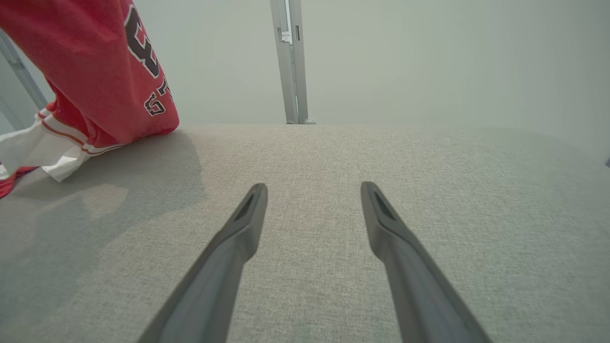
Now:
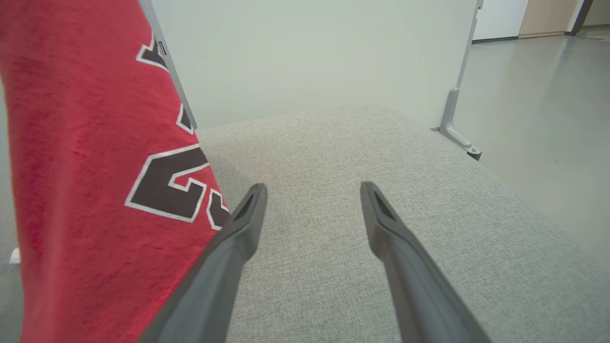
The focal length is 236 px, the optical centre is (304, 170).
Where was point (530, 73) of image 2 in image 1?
out of view
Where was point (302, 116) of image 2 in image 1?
[455, 134]
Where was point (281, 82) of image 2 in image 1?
[410, 85]
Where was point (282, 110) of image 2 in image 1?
[401, 116]
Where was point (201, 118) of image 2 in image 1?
[313, 110]
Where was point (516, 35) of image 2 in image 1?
out of view
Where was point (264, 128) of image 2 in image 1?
[407, 141]
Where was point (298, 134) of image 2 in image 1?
[458, 160]
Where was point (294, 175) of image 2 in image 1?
[470, 224]
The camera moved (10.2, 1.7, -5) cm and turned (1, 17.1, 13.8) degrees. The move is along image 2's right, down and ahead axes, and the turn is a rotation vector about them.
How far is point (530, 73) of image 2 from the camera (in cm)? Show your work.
Match in image 1: out of view, so can't triangulate
Depth ≈ 169.2 cm
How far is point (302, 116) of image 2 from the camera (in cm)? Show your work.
Match in image 1: (455, 134)
Lens distortion: small
Corrected for the turn = (455, 134) rotated by (-1, -17.1, -13.8) degrees = (359, 119)
Disparity in x = 359 − 302 = 57 px
Pixels from centre = 359 − 304 = 55 px
Depth = (focal length × move right − pixels from centre × move ahead) ÷ disparity = (236 × 10.2 − 55 × (-5)) ÷ 57 = (2407.2 − (-275)) ÷ 57 = 2682.2 ÷ 57 = 47.1 cm
